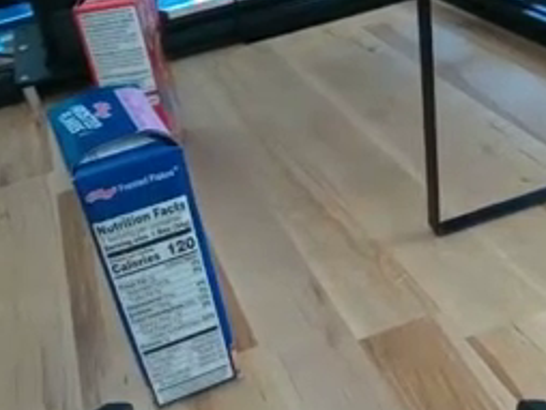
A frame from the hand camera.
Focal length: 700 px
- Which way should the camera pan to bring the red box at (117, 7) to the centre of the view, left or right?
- left
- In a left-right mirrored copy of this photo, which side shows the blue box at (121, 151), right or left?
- right
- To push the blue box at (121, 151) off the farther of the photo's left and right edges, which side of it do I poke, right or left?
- left
